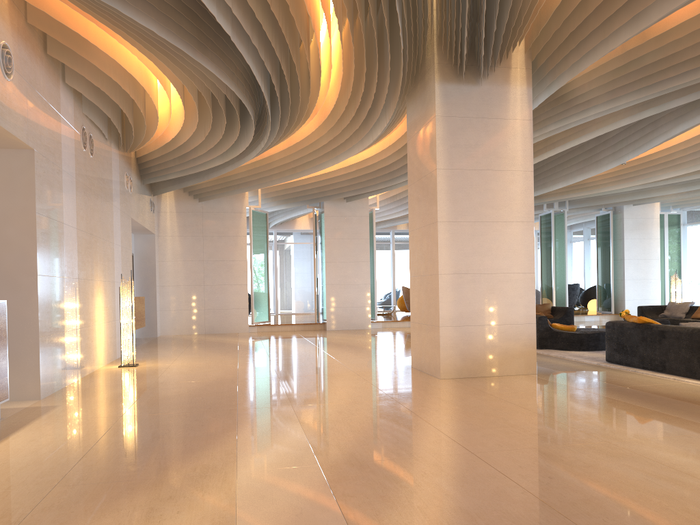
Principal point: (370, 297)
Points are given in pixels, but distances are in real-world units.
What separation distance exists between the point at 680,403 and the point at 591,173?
9032 millimetres

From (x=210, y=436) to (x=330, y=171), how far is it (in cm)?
1098

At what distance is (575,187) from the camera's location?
53.0ft

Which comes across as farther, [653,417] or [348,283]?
[348,283]

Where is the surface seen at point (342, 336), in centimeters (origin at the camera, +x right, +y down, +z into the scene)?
(-68, 92, 1428)

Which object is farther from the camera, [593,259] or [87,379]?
[593,259]

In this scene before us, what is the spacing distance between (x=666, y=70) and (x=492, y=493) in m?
6.39

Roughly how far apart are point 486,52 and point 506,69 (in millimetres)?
323

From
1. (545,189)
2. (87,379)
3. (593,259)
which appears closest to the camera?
(87,379)

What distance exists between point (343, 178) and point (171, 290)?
5.48 metres

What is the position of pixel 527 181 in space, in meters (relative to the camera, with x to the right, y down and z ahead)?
(1.92, -1.42, 7.43)

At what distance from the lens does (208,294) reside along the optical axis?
1618 cm

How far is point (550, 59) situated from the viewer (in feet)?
23.7

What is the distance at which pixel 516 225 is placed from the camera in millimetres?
7408

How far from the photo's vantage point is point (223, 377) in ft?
25.3

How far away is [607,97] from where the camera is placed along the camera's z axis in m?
8.21

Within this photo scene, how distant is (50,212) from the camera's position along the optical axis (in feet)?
22.3

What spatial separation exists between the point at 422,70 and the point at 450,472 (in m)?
5.64

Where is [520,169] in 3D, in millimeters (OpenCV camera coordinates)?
(1829, -1569, 7415)

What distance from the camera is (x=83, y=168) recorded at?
826cm

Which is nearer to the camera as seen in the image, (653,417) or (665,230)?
(653,417)

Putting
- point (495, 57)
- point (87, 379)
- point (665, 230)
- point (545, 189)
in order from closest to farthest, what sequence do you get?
point (495, 57)
point (87, 379)
point (545, 189)
point (665, 230)

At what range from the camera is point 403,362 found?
894 cm
